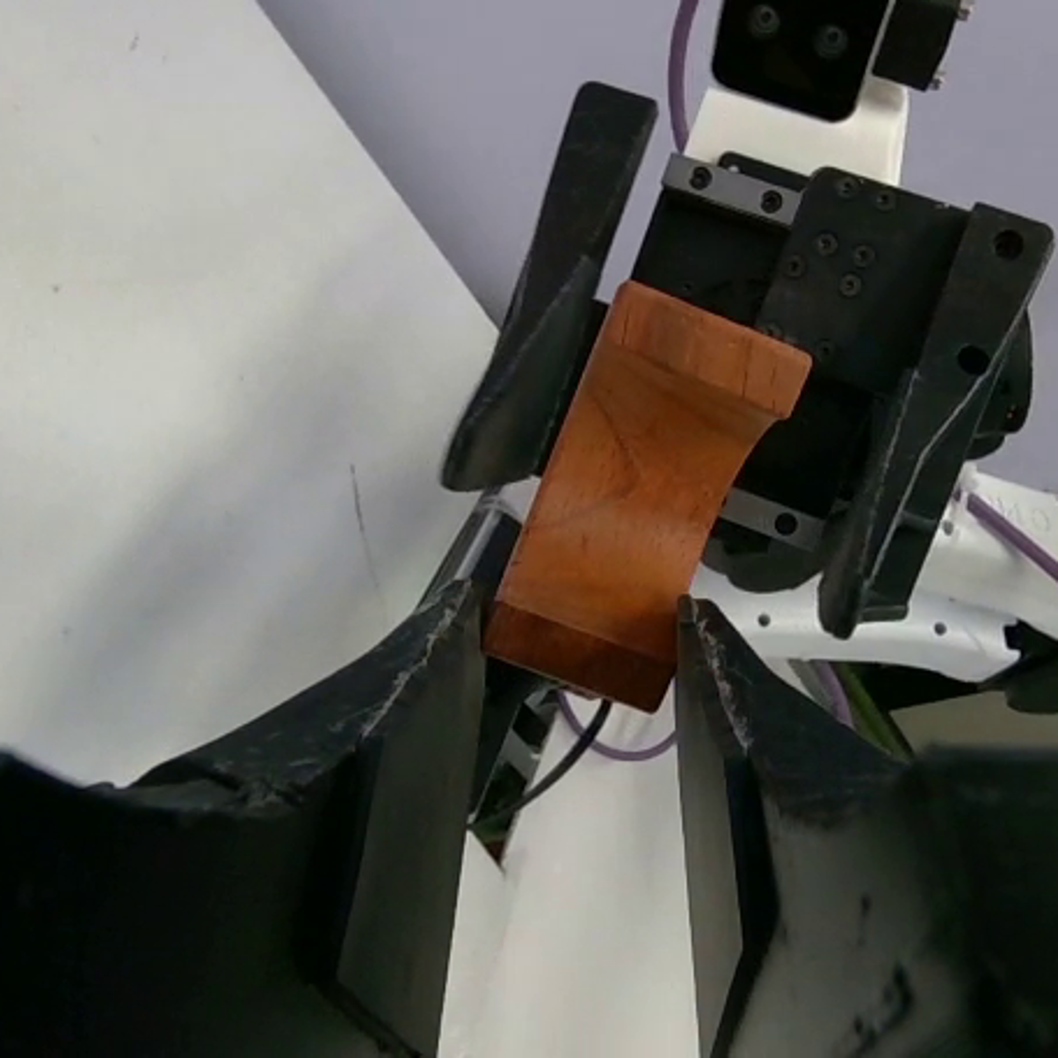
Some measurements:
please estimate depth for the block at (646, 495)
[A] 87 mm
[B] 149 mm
B

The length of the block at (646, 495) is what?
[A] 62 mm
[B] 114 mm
A

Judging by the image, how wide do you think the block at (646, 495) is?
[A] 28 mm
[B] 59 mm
A

